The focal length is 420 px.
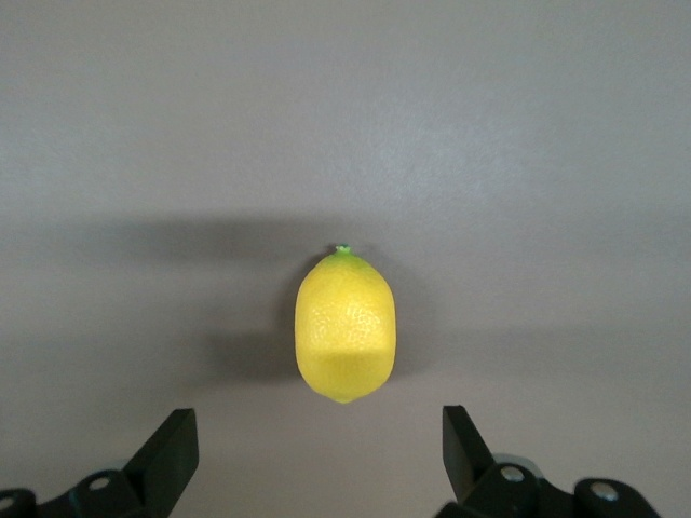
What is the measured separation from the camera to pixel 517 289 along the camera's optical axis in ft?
0.91

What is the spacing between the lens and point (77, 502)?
9.6 cm

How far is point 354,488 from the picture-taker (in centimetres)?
30.0

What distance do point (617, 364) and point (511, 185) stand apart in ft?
0.48

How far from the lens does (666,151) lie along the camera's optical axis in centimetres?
26.4

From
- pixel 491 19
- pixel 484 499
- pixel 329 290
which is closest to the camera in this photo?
pixel 484 499

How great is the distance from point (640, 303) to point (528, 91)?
0.529 ft

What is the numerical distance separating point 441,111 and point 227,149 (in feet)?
0.44

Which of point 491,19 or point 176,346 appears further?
point 176,346

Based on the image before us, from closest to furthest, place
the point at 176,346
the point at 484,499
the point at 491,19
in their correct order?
the point at 484,499
the point at 491,19
the point at 176,346

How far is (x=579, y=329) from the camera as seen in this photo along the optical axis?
0.926ft

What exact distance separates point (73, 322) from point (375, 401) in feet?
0.69

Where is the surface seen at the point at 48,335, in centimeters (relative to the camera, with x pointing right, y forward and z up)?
(-20.2, 27.9, -5.0)

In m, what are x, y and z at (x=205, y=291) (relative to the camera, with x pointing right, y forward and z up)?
(-0.094, 0.275, -0.021)

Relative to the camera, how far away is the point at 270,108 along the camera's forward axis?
25.7cm

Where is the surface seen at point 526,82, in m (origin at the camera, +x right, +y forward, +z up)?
(0.110, 0.256, 0.110)

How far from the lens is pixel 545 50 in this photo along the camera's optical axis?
253mm

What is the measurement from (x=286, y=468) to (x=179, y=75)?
27.2 cm

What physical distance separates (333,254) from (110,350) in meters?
0.17

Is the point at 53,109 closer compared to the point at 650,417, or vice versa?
the point at 53,109

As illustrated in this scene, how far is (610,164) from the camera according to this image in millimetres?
265

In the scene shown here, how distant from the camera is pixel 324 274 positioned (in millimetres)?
236

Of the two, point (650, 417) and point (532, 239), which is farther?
point (650, 417)
